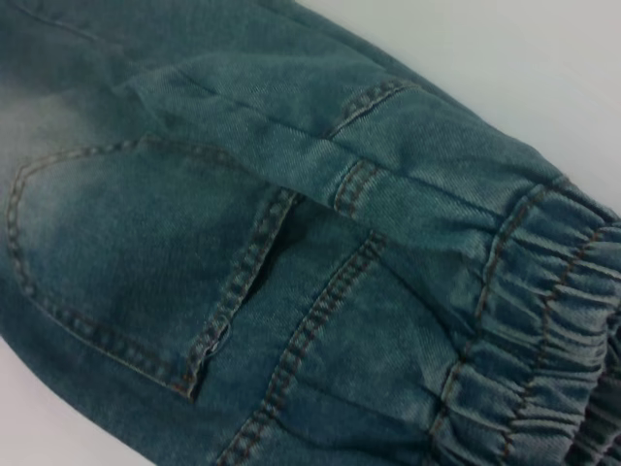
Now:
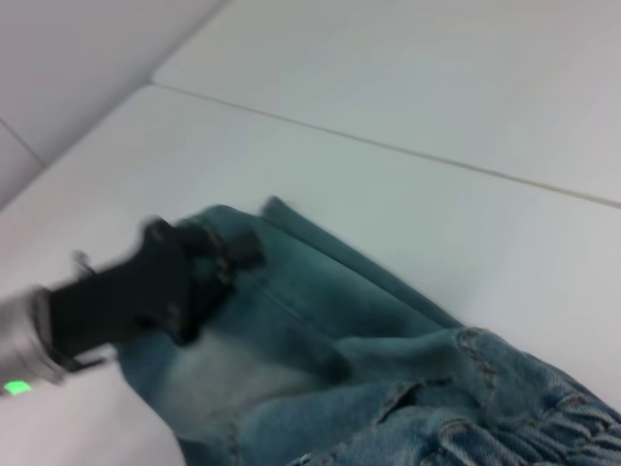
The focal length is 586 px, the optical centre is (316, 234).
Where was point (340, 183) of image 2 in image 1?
out of view
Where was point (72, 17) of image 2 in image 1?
out of view
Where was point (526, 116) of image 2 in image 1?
out of view
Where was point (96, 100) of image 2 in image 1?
out of view
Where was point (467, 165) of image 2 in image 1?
out of view
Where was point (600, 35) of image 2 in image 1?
out of view
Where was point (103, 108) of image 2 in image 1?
out of view
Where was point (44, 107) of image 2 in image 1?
out of view
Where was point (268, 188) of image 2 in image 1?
out of view
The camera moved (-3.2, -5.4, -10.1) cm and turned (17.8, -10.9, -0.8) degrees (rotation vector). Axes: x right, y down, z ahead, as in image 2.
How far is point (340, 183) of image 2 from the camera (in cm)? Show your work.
Match in image 1: out of view, so can't triangulate
Estimated depth ≈ 56.7 cm
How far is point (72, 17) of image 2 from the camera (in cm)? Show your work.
Match in image 1: out of view, so can't triangulate
Estimated depth ≈ 79.6 cm
